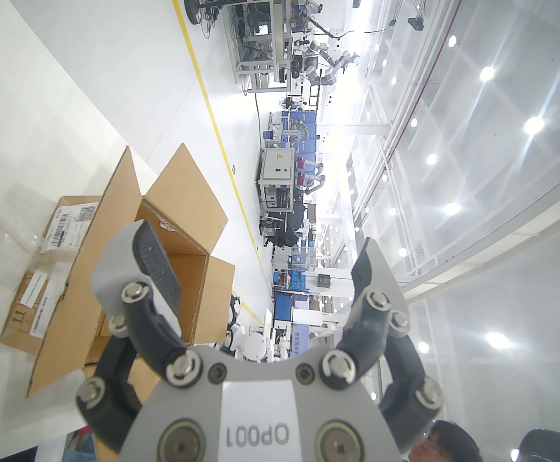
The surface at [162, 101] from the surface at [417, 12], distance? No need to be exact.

3.4 m

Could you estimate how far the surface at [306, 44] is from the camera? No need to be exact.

3.6 m

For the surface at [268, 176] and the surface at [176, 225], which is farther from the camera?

the surface at [268, 176]

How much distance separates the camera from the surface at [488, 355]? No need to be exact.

2.8 m

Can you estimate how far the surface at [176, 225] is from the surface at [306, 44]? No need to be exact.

4.6 m

